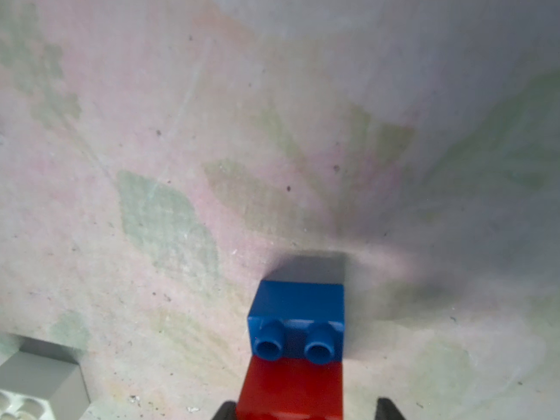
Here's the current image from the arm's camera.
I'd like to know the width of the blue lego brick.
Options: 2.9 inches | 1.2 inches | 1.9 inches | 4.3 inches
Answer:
1.2 inches
